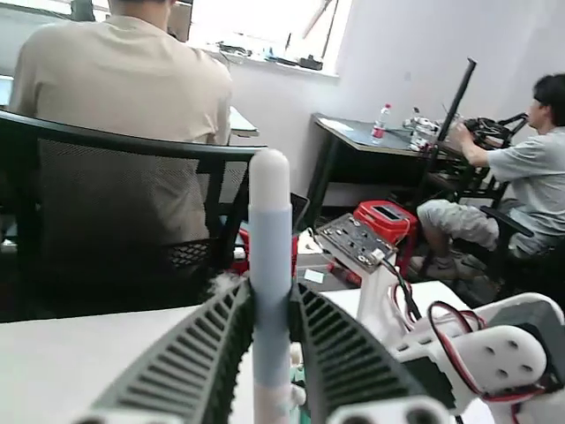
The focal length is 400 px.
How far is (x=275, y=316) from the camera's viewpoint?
0.129 meters

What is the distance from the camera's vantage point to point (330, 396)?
8.5 centimetres

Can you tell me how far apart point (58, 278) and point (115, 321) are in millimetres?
325

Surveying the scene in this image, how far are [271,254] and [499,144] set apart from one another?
2.468 meters

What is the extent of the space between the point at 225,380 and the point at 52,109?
855mm

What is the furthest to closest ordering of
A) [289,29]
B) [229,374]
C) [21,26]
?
[289,29] → [21,26] → [229,374]

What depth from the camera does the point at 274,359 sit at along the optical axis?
13.4 cm

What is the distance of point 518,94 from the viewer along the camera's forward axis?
10.369ft

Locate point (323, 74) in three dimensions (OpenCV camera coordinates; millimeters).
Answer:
(264, -920, 2650)

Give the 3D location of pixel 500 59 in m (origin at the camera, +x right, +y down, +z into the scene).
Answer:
(1.659, -1.178, 3.066)

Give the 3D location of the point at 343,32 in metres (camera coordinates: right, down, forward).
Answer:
(0.390, -1.175, 2.598)

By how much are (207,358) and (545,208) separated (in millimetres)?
2143

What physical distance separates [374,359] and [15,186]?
0.843 metres

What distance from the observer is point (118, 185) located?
778 mm

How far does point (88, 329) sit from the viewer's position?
580mm

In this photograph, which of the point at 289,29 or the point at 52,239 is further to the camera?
the point at 289,29

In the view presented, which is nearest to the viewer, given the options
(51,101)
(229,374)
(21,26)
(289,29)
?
(229,374)

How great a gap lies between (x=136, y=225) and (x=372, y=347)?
2.684 ft

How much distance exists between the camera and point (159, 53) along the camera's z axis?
0.841 metres

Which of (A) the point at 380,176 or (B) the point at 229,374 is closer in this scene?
(B) the point at 229,374

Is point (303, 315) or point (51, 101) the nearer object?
point (303, 315)

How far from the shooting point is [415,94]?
294.8 centimetres

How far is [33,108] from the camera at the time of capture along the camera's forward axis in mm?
804
